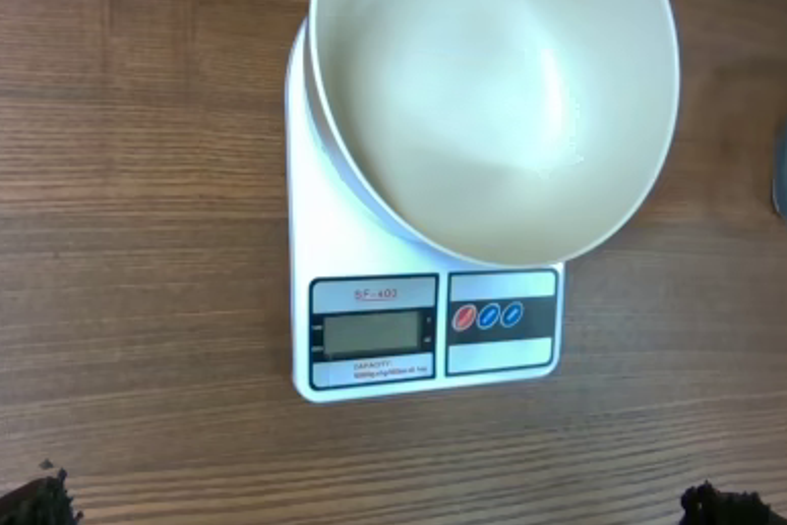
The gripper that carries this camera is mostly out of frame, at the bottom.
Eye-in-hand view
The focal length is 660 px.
**Question:** how far forward along the approach axis is the red button relative to the finger tips
**Answer:** approximately 23.3cm

**Question:** Check whether the display sits less than 30cm away from the jaw tips.
**Answer:** yes

**Question:** Left or right of the claw is the red button?
**Answer:** right

